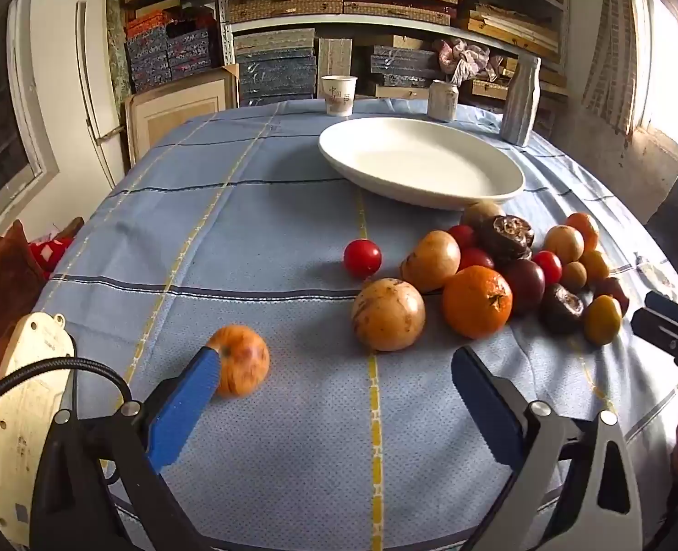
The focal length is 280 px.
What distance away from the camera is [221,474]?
0.351ft

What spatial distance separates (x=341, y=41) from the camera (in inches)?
40.03

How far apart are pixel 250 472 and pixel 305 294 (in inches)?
4.76

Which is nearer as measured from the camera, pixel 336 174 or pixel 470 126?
pixel 336 174

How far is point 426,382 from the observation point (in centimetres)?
14.8

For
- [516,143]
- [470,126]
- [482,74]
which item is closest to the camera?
[516,143]

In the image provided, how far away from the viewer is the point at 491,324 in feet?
0.480

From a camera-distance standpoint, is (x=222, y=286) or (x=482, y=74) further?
(x=482, y=74)

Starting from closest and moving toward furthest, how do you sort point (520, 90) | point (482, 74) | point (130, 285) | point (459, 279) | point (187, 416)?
1. point (187, 416)
2. point (459, 279)
3. point (130, 285)
4. point (520, 90)
5. point (482, 74)

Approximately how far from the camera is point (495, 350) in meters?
0.159

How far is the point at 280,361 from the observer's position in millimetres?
158

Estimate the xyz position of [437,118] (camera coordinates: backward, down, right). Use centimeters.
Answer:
(-52.2, -34.1, 21.6)

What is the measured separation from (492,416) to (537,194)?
371 millimetres

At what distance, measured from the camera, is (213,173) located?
32.9cm

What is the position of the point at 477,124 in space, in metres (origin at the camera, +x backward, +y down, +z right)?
(-0.543, -0.356, 0.331)

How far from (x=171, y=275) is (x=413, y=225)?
0.712 feet

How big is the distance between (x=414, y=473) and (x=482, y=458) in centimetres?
3.7

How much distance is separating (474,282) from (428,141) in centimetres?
31.9

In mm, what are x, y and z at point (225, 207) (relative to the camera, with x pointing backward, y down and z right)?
(-272, -71, -118)

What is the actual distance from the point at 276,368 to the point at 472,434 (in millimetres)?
117

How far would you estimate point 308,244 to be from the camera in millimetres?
231

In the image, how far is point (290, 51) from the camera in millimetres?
1024

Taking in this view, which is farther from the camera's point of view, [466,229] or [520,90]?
[520,90]
